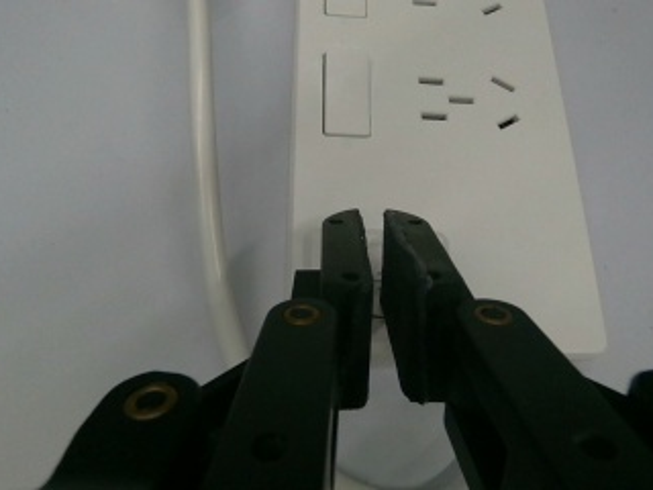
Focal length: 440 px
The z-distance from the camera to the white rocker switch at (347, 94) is 13.0 centimetres.
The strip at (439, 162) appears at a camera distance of 12.3 centimetres.
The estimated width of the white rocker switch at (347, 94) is 1.4 centimetres.
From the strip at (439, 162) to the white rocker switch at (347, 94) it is 3.4 centimetres.
